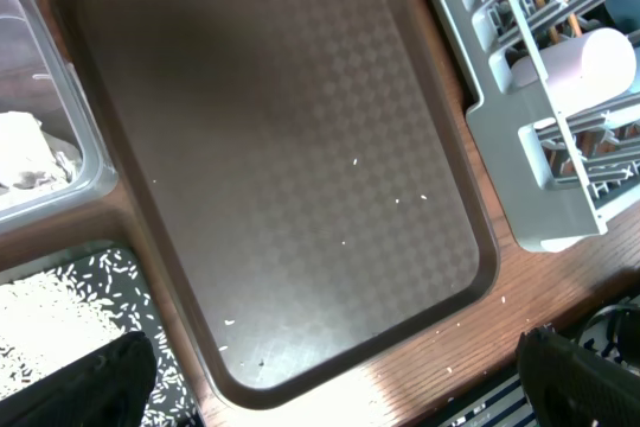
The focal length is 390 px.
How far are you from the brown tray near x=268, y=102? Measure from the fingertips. Around 291 mm to the brown tray near x=268, y=102.
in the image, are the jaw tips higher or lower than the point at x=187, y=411 The jaw tips are higher in the image.
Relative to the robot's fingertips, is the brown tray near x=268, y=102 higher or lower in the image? In the image, the brown tray near x=268, y=102 appears higher than the robot's fingertips.
